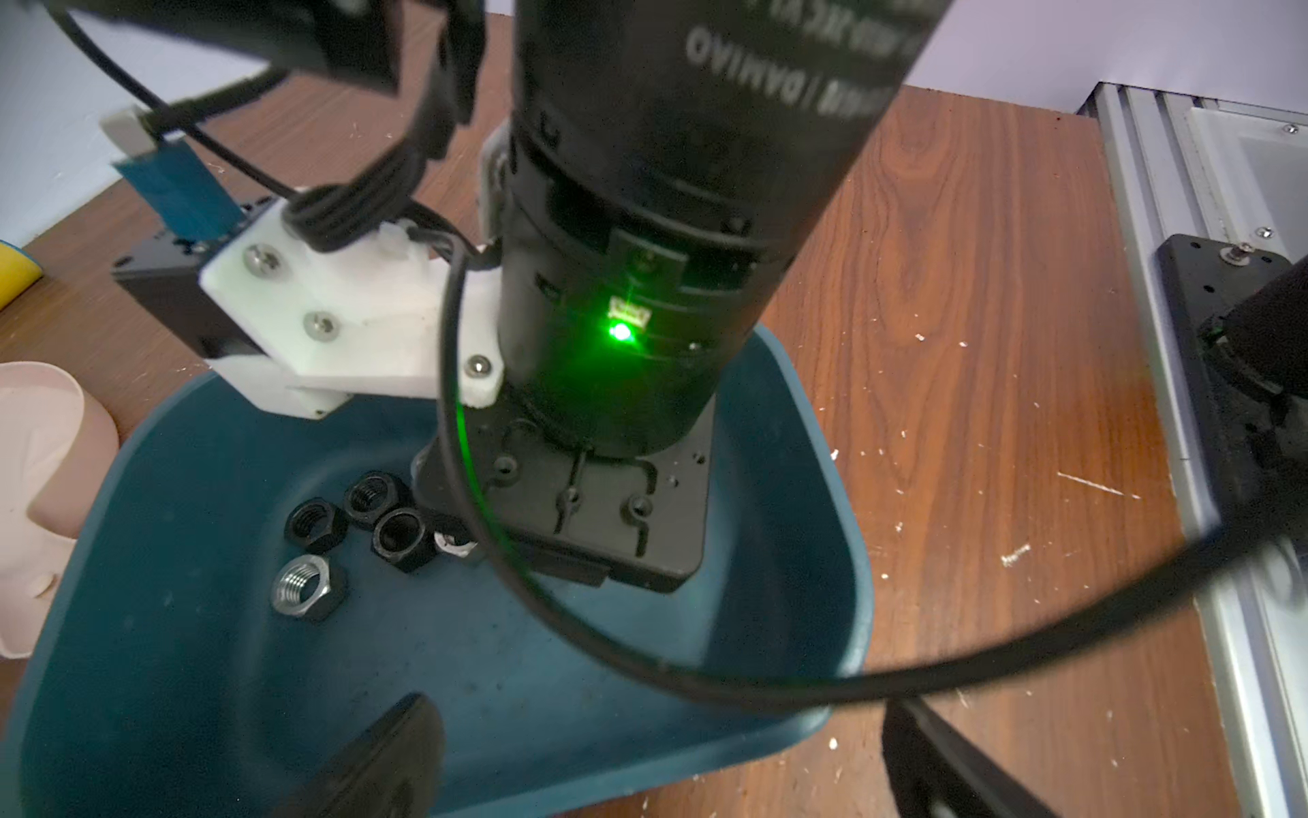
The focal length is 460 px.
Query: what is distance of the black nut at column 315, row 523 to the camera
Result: Looks like 21.1 centimetres.
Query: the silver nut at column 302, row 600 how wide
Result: It's about 3.0 centimetres across.
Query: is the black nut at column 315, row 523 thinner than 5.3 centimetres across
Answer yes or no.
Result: Yes.
